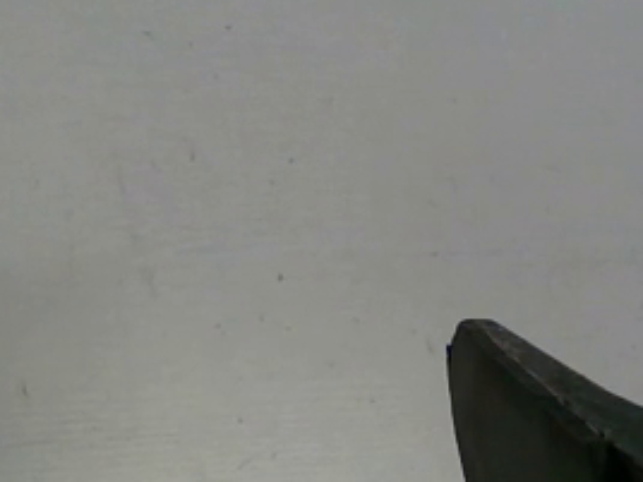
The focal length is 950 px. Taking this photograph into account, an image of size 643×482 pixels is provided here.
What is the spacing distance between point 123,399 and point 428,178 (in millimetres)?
169

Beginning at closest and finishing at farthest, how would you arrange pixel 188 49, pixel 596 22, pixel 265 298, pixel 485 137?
pixel 265 298
pixel 188 49
pixel 485 137
pixel 596 22

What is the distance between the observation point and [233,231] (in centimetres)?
38.9

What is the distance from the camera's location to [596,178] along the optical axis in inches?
18.05

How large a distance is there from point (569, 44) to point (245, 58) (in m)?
0.170

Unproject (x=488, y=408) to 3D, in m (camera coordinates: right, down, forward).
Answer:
(0.023, 0.023, 0.133)

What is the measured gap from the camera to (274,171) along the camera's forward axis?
1.327 ft

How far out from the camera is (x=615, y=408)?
0.354 ft

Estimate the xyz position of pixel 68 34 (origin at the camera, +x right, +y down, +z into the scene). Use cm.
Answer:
(-10.8, -8.8, 39.4)

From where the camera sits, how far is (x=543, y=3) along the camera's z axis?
0.486 m

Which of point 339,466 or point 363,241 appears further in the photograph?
point 363,241

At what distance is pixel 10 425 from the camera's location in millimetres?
334

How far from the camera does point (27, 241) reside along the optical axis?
1.176 ft

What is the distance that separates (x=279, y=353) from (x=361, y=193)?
0.271ft

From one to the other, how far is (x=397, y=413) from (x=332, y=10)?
0.617 feet

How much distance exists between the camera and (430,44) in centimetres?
45.5

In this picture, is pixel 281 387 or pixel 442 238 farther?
pixel 442 238

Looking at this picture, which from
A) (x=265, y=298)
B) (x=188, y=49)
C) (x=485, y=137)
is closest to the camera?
(x=265, y=298)

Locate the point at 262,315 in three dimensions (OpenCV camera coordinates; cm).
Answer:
(-2.4, 3.0, 38.0)

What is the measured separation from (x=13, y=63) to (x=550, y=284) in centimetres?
25.2

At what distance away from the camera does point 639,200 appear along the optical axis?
1.518 ft

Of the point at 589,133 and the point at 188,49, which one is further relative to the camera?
the point at 589,133

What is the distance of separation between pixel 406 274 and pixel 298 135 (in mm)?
76
